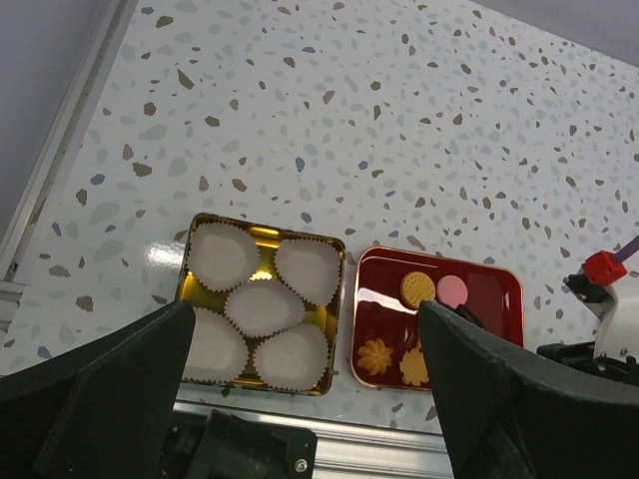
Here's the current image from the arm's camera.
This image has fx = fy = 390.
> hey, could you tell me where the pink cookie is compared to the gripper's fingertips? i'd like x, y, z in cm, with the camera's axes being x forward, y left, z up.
[36.6, -17.5, -3.4]
